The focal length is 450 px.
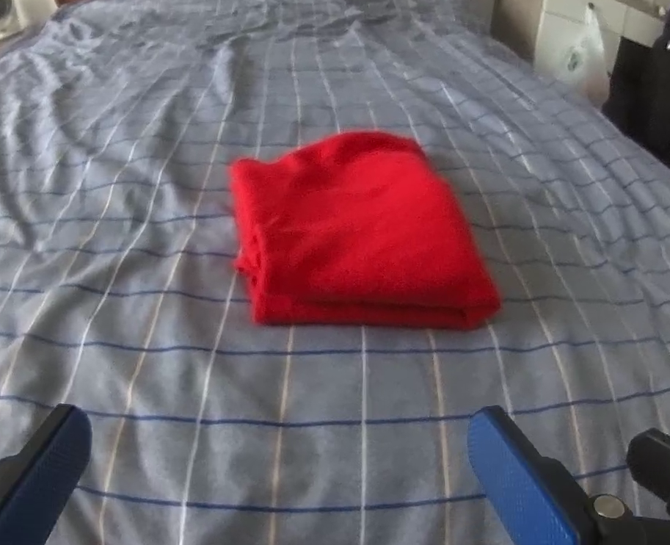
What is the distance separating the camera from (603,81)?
1.530m

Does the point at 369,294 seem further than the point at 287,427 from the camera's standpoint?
Yes

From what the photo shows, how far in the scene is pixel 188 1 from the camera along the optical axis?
1.210 m

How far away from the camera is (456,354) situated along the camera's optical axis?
30.7 cm

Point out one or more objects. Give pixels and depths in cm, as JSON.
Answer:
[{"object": "red garment", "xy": [359, 231], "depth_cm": 34.2}, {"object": "bed", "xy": [106, 205], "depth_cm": 41.0}]

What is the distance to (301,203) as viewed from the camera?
375 mm

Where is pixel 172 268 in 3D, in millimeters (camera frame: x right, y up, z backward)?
(-128, 3, -345)

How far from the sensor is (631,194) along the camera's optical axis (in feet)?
1.705

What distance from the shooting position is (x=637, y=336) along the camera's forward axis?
338 millimetres

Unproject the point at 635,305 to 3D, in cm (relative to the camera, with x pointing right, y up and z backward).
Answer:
(29.4, -3.0, -37.1)

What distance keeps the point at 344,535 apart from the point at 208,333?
16.3 centimetres

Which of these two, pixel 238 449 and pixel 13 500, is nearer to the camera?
pixel 13 500

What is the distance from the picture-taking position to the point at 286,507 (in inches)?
8.87

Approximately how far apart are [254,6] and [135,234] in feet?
3.631

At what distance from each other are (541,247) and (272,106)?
40.0cm

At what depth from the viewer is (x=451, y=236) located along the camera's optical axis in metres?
0.330

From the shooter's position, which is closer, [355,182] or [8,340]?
[8,340]

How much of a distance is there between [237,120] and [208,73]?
0.224m
